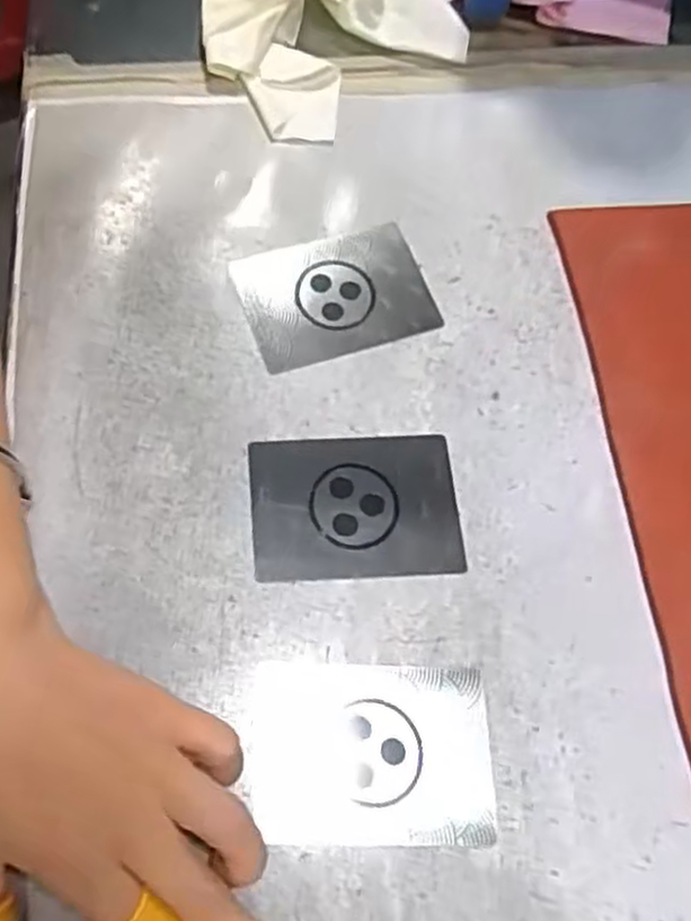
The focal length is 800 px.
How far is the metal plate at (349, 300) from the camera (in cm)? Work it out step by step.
Edges: (246, 321), (421, 272)
True span ≈ 8.7 cm
Span in the image = √((421 − 246)² + (321 − 272)²) = 182 px
Depth = focal length × true span / span in the image = 800 × 8.7 / 182 = 38.2 cm
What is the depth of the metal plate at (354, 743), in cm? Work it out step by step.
Edges: (244, 755), (491, 755)
True span ≈ 9.3 cm
Span in the image = 491 − 244 = 247 px
Depth = focal length × true span / span in the image = 800 × 9.3 / 247 = 30.1 cm
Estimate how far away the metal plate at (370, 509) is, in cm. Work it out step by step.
Edges: (250, 509), (457, 509)
True span ≈ 8.8 cm
Span in the image = 457 − 250 = 207 px
Depth = focal length × true span / span in the image = 800 × 8.8 / 207 = 34.0 cm
